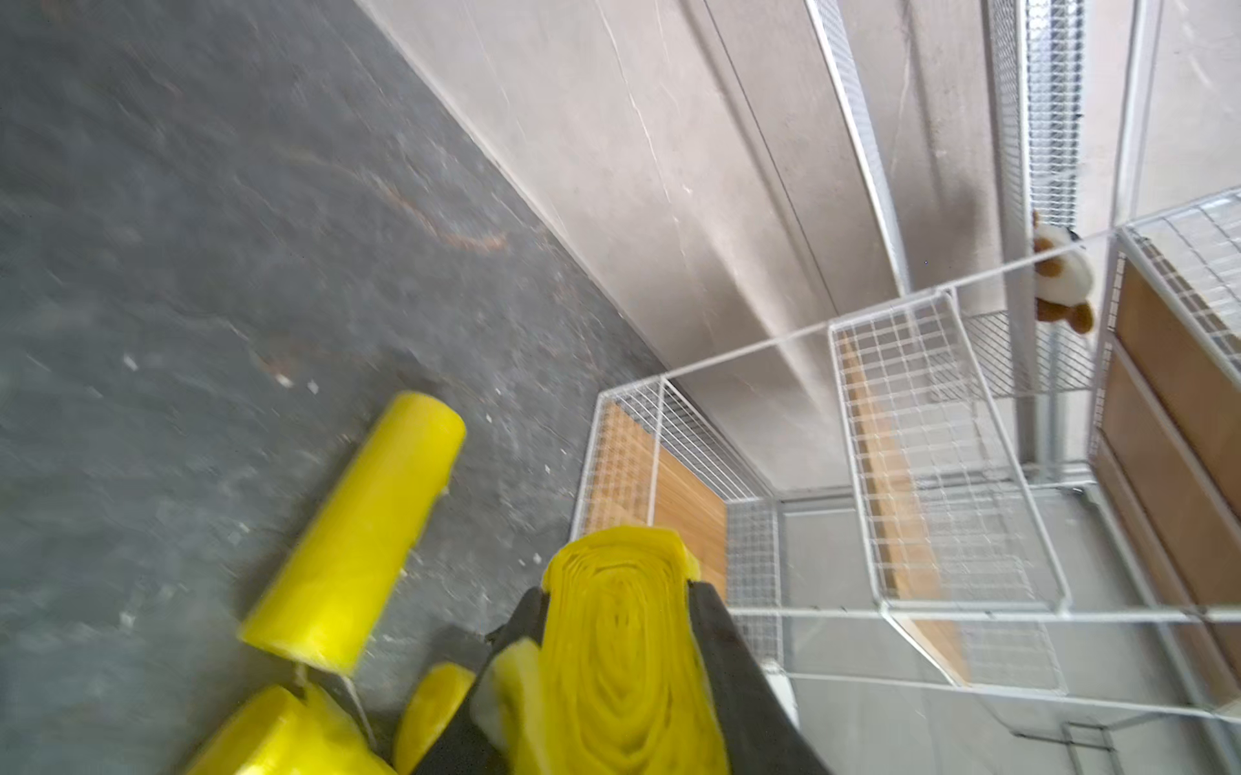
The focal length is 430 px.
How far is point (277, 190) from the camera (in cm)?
26.4
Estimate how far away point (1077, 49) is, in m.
0.297
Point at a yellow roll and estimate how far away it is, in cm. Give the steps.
Location: (312, 620)
Endpoints: (320, 510), (406, 554)
Apparent size = sqrt((406 - 320)^2 + (554 - 510)^2) = 97 px
Actual size ≈ 4.7 cm
Distance from the camera = focal length * actual size / apparent size = 430 * 4.7 / 97 = 20.8 cm
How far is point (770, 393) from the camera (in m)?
0.677
